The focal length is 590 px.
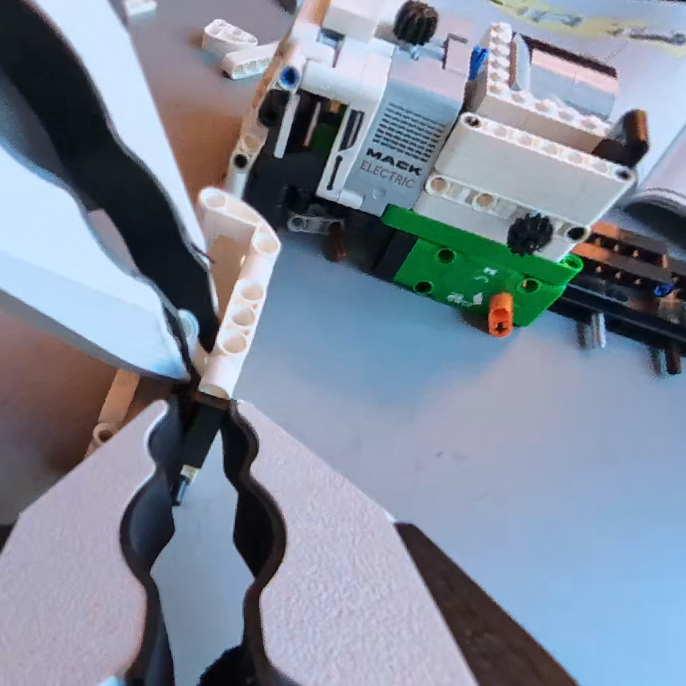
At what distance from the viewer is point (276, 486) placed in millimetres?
101

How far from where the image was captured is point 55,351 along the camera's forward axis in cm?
17.7

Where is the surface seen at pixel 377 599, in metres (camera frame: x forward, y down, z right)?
(0.079, 0.035, 0.005)

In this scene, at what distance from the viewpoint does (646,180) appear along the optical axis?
0.347 m

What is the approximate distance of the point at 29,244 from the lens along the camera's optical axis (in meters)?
0.098

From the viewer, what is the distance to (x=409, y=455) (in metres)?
0.202

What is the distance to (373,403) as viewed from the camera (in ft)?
0.693

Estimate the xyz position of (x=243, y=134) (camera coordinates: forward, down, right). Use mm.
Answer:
(216, -67, -37)

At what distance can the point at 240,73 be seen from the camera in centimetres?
30.3

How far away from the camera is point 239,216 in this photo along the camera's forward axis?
0.157 meters

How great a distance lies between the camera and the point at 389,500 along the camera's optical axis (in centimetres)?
18.9
